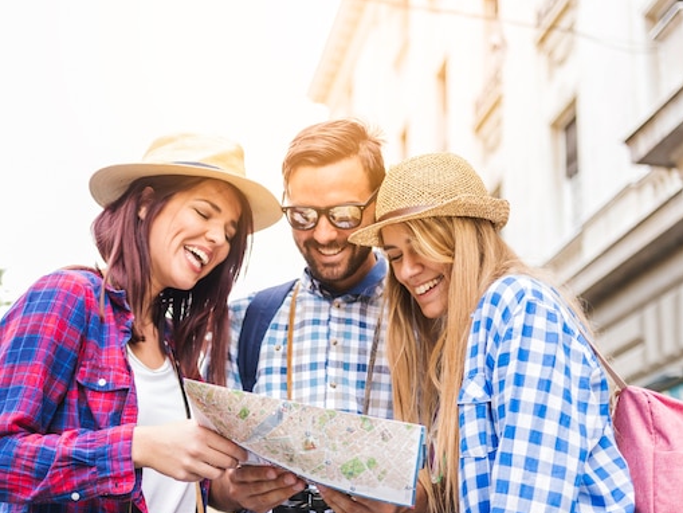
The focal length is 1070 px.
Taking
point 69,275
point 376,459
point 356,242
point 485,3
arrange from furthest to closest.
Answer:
point 485,3 > point 356,242 > point 69,275 > point 376,459

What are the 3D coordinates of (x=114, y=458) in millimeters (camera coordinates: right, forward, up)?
(-507, 2380, -451)

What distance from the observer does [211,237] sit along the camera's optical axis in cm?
300

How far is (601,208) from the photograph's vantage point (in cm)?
1227

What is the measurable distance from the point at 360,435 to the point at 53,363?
0.77m

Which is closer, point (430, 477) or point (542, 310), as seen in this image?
point (542, 310)

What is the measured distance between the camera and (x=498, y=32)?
17266mm

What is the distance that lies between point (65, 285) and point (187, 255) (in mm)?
442

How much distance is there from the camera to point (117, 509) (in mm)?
2556

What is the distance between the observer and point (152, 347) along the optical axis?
9.59 feet

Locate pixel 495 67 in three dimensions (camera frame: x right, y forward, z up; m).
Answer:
(2.47, 17.16, 3.02)

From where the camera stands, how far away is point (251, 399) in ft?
7.34

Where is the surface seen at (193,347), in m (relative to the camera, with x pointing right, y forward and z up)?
(-0.43, 3.08, -0.26)

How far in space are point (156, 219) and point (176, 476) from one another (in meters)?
0.81

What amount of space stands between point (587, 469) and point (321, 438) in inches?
23.1

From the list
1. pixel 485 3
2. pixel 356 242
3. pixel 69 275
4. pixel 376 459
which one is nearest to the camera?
pixel 376 459

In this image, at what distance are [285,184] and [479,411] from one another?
152 cm

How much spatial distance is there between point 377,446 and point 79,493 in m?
0.69

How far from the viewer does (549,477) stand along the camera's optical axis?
87.6 inches

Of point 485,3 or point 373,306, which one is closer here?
point 373,306

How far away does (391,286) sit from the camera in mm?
3184

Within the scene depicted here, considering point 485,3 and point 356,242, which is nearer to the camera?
point 356,242

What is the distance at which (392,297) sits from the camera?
3.19 meters
